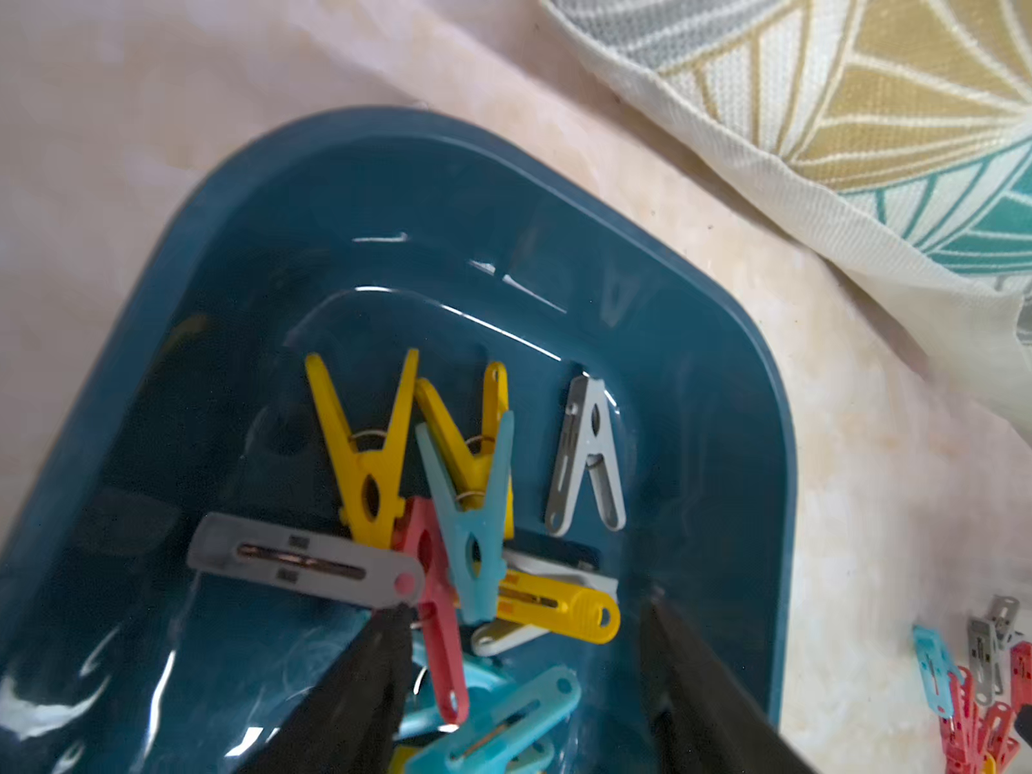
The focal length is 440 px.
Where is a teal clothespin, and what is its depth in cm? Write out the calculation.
Location: (935, 659)
Opposite edges: (931, 629), (951, 717)
Apparent size = √((951 - 931)² + (717 - 629)²) = 90 px
True size ≈ 5.7 cm
Depth = focal length × true size / apparent size = 440 × 5.7 / 90 = 27.9 cm
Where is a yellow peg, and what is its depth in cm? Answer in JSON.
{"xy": [371, 469], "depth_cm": 12.1}
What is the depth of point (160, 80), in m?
0.119
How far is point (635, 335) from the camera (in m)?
0.151
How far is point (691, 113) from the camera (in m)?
0.117
